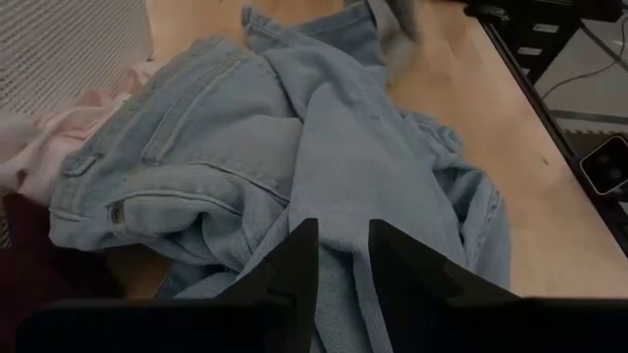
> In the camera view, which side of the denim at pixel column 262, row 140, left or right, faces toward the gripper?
Right
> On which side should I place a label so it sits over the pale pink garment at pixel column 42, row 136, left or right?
Left
